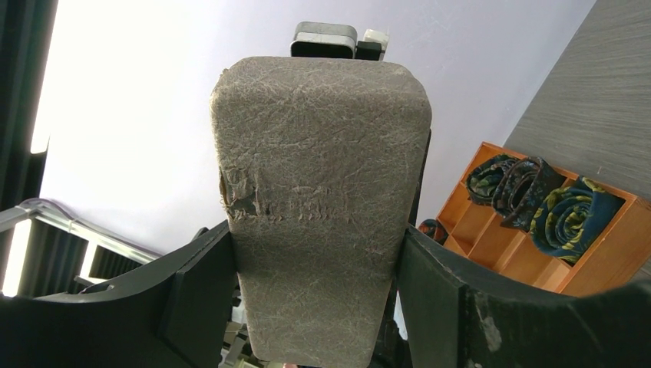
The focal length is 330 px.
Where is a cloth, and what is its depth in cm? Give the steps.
Location: (577, 210)
Edge pixels: (545, 253), (596, 185)
Span in pixels = √((596 - 545)² + (253 - 185)²) = 85 px
True span ≈ 8.6 cm
Depth = focal length × true span / span in pixels = 330 × 8.6 / 85 = 33.4 cm
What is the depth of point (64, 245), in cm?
268.3
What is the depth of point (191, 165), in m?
0.80
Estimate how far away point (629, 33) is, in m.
0.46
